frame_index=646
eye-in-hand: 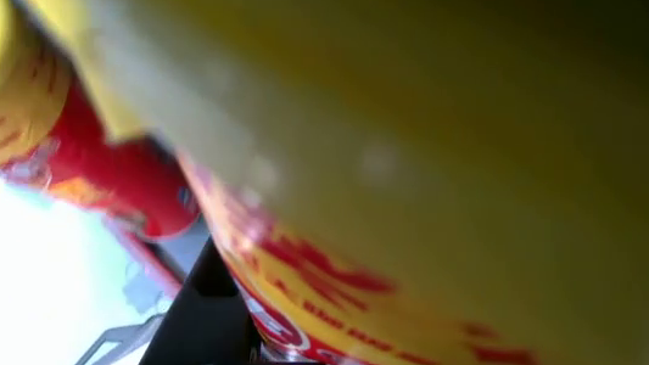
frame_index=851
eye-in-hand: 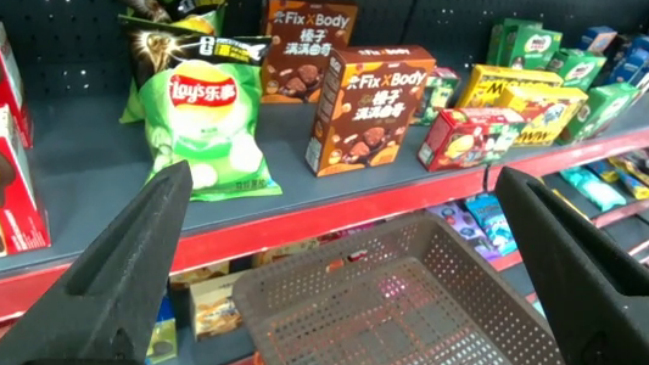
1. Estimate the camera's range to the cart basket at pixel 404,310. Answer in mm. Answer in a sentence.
The scene depth at the cart basket at pixel 404,310 is 608mm.
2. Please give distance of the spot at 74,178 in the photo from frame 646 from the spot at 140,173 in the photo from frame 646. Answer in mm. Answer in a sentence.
The spot at 74,178 in the photo from frame 646 and the spot at 140,173 in the photo from frame 646 are 48mm apart.
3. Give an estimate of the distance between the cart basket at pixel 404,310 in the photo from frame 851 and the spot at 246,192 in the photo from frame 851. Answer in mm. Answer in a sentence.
The 3D distance between the cart basket at pixel 404,310 in the photo from frame 851 and the spot at 246,192 in the photo from frame 851 comes to 306mm.
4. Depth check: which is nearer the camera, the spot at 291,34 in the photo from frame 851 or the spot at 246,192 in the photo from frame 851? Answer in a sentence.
Comparing how far the spot at 291,34 in the photo from frame 851 and the spot at 246,192 in the photo from frame 851 are from the camera, the nearer is the spot at 246,192 in the photo from frame 851.
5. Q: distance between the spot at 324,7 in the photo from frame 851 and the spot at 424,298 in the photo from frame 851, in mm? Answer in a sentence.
Between the spot at 324,7 in the photo from frame 851 and the spot at 424,298 in the photo from frame 851, the distance is 468mm.
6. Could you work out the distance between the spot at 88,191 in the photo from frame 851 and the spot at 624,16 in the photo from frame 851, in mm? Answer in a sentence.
The actual distance between the spot at 88,191 in the photo from frame 851 and the spot at 624,16 in the photo from frame 851 is close to 1411mm.
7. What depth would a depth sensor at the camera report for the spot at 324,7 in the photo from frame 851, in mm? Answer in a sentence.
The distance between the lens and the spot at 324,7 in the photo from frame 851 is 582mm.
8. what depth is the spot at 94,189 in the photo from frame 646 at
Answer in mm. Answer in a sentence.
The z-distance from the camera to the spot at 94,189 in the photo from frame 646 is 222mm.
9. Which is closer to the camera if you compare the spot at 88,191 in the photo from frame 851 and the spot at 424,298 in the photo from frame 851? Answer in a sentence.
Between the spot at 88,191 in the photo from frame 851 and the spot at 424,298 in the photo from frame 851, the one closer to the camera is the spot at 88,191 in the photo from frame 851.
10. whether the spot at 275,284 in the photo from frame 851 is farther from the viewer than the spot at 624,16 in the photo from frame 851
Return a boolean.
False
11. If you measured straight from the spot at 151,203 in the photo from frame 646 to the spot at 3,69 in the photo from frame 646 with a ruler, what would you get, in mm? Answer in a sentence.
distance from the spot at 151,203 in the photo from frame 646 to the spot at 3,69 in the photo from frame 646 is roughly 144mm
